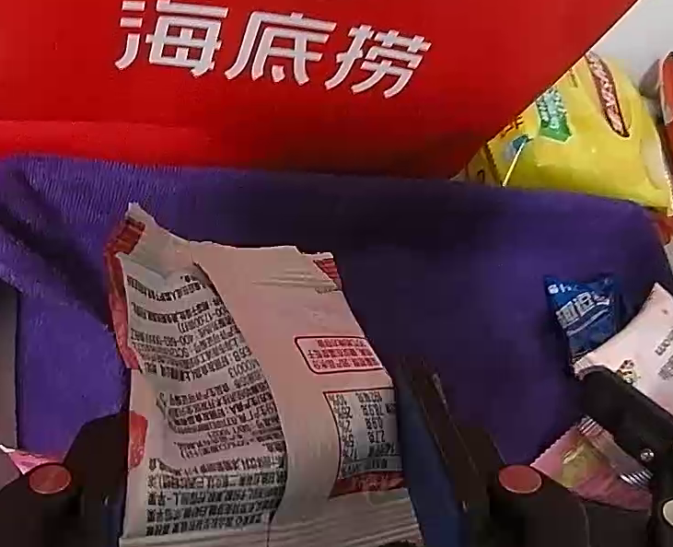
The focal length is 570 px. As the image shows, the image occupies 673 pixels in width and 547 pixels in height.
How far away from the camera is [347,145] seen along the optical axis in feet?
0.678

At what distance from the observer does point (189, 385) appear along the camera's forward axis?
0.102 m

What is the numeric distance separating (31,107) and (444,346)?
0.607 ft

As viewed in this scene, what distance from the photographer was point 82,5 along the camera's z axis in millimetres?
124

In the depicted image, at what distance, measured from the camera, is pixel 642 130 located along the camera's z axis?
333 millimetres

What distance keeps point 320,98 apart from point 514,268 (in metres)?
0.140

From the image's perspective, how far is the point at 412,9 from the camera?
0.152 m

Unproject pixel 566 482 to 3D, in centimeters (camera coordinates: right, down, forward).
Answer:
(10.3, 9.3, 22.5)

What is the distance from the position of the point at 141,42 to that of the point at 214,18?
22 millimetres

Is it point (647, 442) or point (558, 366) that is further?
point (558, 366)

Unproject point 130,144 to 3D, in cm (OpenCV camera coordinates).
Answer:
(-6.9, -4.3, 17.9)

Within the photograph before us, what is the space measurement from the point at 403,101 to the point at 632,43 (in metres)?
0.307

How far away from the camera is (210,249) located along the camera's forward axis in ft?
0.415

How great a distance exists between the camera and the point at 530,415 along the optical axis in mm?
243

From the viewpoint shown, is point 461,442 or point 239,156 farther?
point 239,156

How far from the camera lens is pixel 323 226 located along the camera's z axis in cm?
22.4

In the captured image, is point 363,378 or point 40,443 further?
point 40,443
